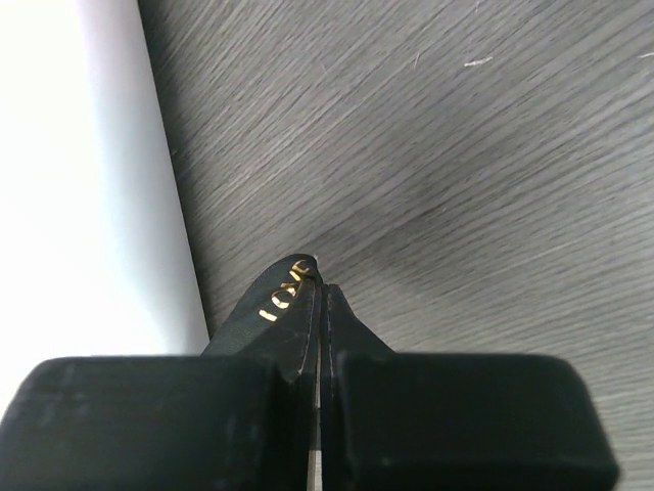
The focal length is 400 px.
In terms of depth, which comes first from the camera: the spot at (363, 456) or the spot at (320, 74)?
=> spot at (363, 456)
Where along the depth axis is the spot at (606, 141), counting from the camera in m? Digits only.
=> 0.113
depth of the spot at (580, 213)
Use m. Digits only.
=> 0.121
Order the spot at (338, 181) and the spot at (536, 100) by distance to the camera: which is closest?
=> spot at (536, 100)
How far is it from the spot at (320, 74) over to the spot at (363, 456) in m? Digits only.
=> 0.143
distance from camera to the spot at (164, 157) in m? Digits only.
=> 0.187
